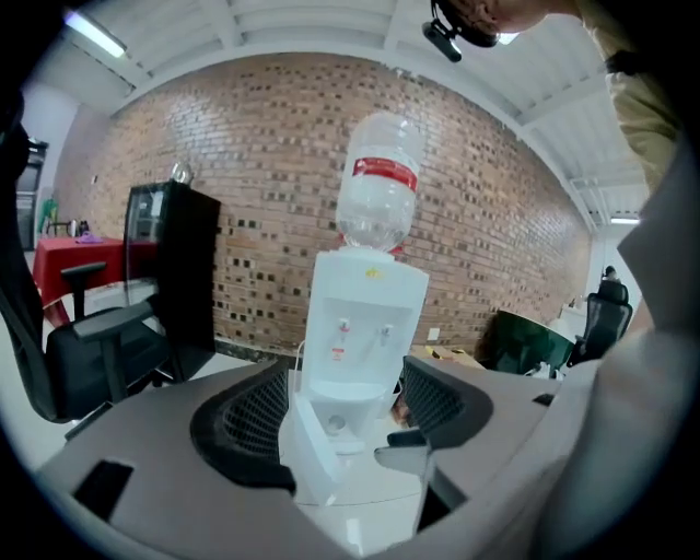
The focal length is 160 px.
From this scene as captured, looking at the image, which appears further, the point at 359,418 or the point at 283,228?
the point at 283,228

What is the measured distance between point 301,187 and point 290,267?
18.79 inches

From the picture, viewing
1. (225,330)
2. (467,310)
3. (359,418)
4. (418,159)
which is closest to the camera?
(418,159)

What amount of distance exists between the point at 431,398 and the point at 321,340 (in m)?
0.392

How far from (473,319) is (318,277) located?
1395mm

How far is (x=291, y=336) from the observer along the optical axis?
3.374ft

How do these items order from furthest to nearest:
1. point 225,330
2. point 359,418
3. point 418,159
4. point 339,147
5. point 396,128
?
1. point 225,330
2. point 339,147
3. point 359,418
4. point 418,159
5. point 396,128

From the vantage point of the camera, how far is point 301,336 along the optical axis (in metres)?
1.035

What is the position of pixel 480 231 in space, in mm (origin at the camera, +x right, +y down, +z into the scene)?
(1004, -363, 1028)

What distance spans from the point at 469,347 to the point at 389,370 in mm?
1251

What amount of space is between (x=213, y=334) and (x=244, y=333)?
0.247 metres

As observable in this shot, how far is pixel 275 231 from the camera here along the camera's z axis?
2.965 feet

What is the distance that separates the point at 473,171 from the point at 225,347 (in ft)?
7.379

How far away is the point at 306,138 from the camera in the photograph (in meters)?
0.811

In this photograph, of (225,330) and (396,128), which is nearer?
(396,128)

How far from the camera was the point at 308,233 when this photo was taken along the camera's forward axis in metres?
0.927

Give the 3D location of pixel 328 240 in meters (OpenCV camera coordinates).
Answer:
(-0.114, -0.228, 0.945)

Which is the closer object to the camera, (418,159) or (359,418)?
(418,159)

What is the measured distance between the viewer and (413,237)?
38.98 inches

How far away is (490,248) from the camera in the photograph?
1.062m

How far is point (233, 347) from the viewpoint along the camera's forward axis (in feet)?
3.237

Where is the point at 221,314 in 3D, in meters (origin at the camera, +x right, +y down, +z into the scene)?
(-0.864, 0.242, 0.953)

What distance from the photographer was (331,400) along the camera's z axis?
430mm
